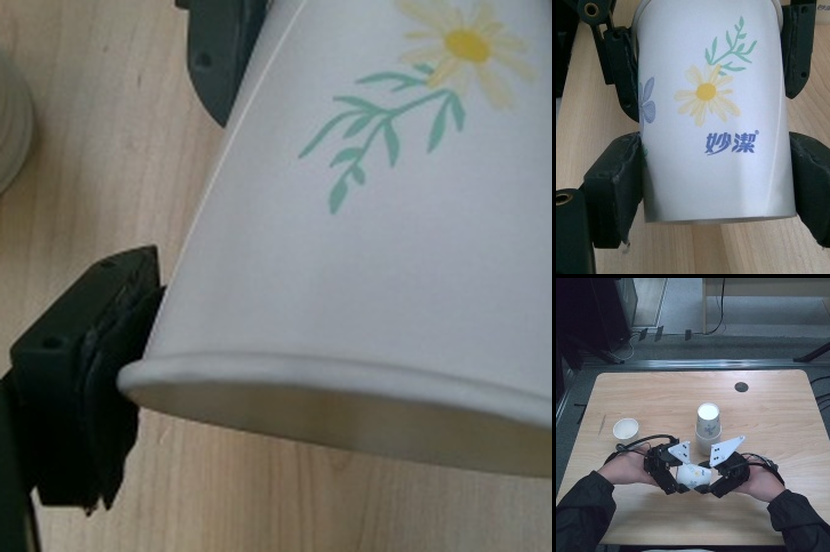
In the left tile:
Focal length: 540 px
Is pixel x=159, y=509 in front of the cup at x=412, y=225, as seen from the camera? no
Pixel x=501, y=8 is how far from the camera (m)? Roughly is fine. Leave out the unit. 0.07
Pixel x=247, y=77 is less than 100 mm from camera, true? yes
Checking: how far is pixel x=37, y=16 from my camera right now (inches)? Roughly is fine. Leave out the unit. 8
